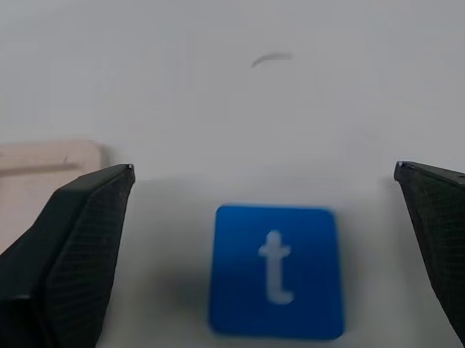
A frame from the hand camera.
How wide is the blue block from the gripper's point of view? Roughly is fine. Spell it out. thirty millimetres
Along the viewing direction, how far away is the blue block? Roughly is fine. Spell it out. ninety-one millimetres
